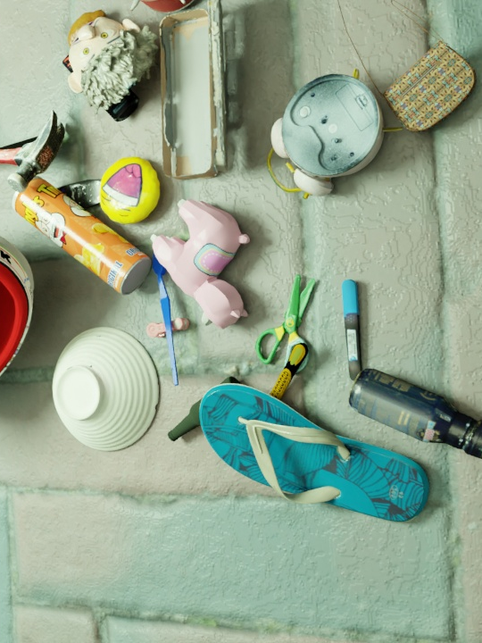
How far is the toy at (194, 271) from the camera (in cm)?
105.1
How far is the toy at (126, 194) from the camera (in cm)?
111.9
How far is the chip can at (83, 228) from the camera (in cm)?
113.7
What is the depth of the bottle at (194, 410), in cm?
107.7
